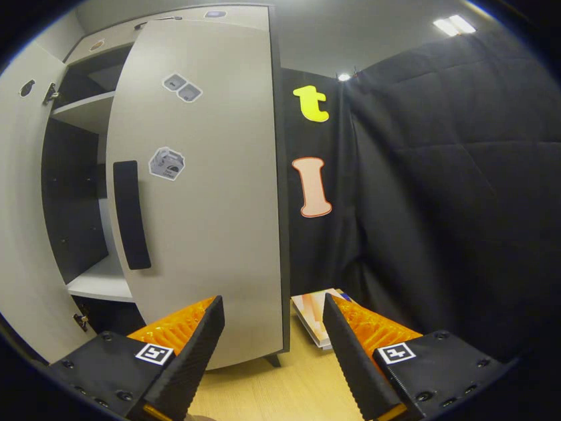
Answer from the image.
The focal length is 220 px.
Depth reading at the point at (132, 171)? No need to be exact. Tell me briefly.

The point at (132, 171) sits 9 inches from the camera.

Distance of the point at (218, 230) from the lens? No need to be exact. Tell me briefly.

The depth of the point at (218, 230) is 12 inches.

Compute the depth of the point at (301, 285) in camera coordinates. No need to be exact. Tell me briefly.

From the viewpoint of this photo, the point at (301, 285) is 38 inches away.

